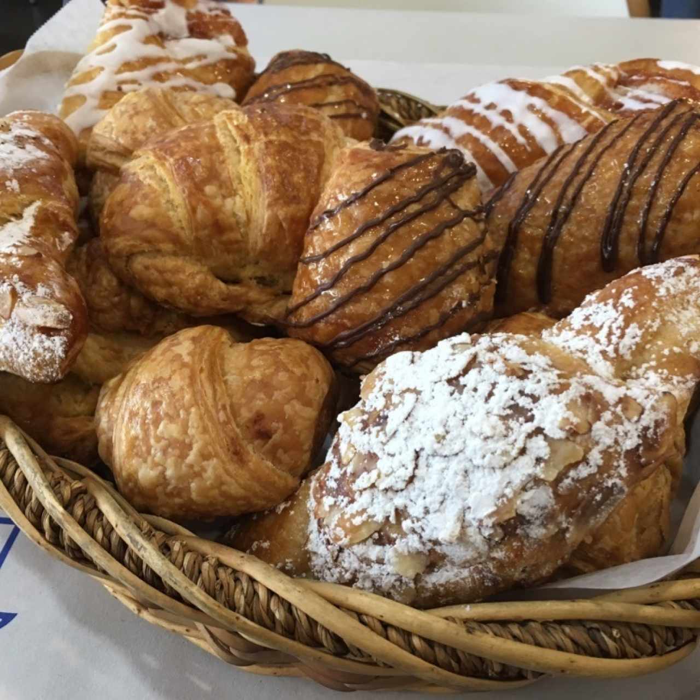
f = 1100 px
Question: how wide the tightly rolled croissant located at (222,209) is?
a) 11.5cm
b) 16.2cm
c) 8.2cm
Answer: c)

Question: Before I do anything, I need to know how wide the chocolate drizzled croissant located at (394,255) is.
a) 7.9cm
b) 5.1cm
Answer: a)

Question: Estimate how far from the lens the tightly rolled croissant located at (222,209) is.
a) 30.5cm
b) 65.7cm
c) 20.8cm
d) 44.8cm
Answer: d)

